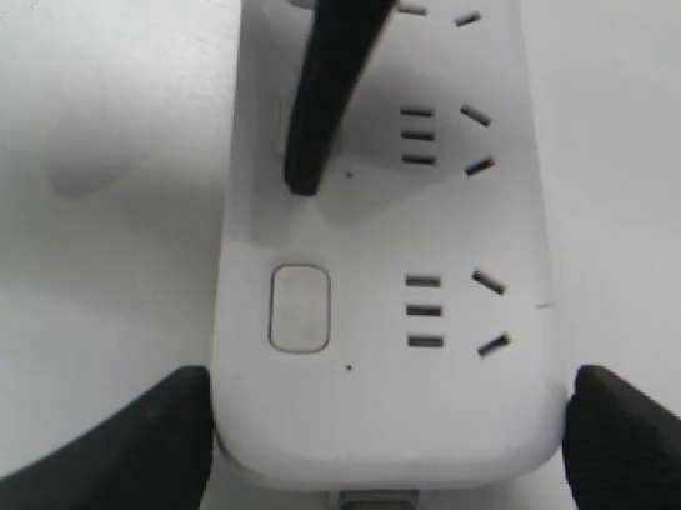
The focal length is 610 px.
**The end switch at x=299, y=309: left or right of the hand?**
left

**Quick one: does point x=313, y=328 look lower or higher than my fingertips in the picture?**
higher

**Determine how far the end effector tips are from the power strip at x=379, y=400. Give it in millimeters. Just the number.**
12

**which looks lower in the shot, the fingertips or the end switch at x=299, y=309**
the fingertips

